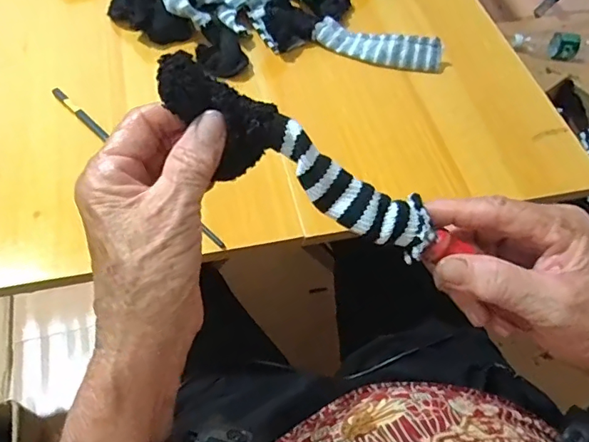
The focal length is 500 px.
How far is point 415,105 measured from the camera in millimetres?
519

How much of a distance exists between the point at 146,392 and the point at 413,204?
6.53 inches

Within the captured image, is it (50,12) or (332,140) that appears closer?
(332,140)

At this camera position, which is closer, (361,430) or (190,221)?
(190,221)

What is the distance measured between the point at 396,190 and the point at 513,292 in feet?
0.722

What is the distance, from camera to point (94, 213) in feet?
0.774

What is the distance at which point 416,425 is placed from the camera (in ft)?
0.991

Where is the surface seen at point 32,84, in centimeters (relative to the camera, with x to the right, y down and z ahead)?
(-25.3, -13.2, 48.9)

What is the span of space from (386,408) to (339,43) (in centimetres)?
39.0

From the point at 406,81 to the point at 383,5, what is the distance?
0.137 metres

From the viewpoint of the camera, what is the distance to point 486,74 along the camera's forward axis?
55.7 cm

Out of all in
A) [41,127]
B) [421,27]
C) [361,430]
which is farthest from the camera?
[421,27]

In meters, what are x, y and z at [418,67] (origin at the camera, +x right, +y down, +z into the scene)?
(0.134, -0.166, 0.543)

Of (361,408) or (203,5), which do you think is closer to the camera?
(361,408)

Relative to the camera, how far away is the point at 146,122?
256 millimetres

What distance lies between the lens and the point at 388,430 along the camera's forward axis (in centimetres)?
30.2

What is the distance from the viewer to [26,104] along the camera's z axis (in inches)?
18.79

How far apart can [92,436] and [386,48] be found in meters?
0.458

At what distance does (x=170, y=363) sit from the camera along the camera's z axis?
246mm

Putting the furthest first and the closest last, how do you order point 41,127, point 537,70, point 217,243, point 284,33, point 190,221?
point 537,70 → point 284,33 → point 41,127 → point 217,243 → point 190,221

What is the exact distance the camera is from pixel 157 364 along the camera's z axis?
0.778 feet

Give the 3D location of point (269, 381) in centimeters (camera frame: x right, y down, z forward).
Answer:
(-2.2, 14.5, 45.5)

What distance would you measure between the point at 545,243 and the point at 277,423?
0.254 metres
